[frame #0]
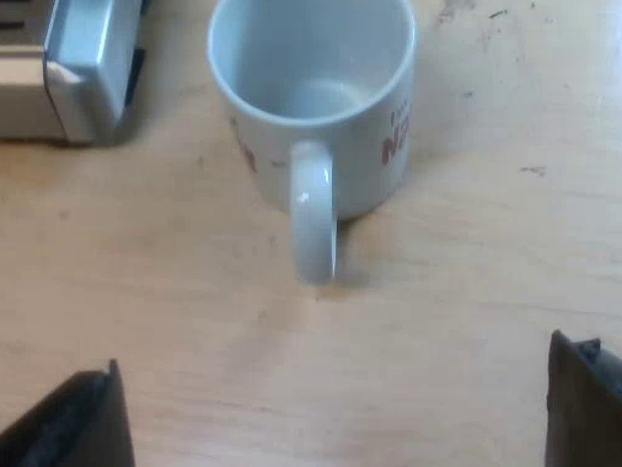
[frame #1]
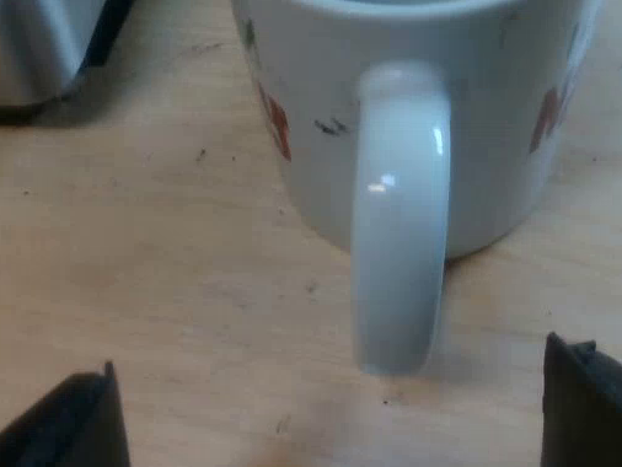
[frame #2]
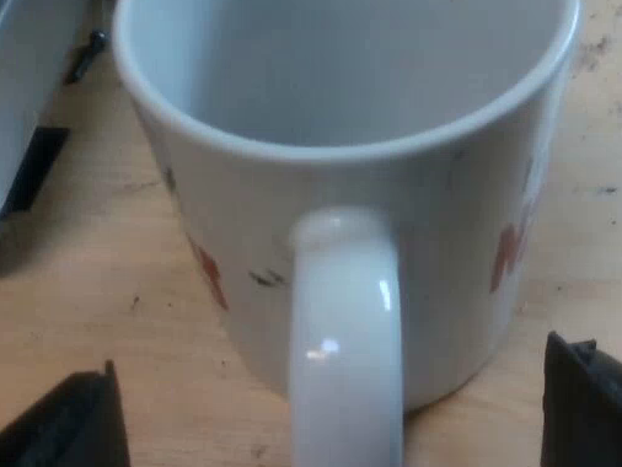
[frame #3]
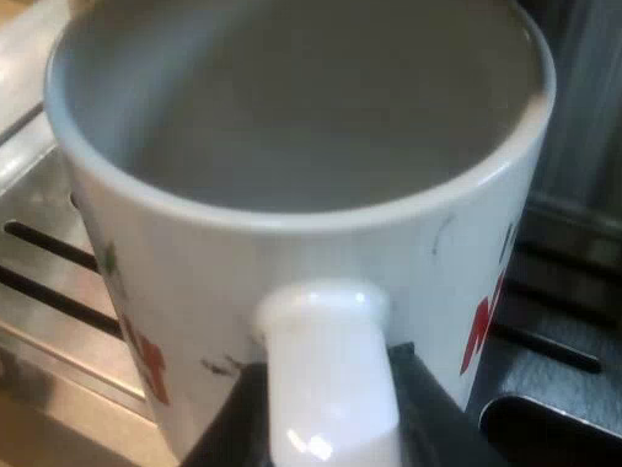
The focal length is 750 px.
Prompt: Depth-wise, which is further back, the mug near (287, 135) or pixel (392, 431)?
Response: The mug near (287, 135), I'd say.

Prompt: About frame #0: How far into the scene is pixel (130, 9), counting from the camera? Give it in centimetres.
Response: It's about 39.2 cm away.

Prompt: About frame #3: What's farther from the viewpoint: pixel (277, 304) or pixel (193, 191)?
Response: Pixel (193, 191) is more distant.

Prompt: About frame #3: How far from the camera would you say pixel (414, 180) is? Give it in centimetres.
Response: It's 17.3 cm away.

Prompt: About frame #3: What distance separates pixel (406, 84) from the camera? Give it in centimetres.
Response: 16.8 cm, roughly.

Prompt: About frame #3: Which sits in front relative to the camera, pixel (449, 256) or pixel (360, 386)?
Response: Pixel (360, 386), I think.

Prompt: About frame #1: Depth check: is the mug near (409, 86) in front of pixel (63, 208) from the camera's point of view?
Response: yes

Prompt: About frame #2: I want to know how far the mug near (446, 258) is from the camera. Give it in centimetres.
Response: Maybe 13.4 cm.

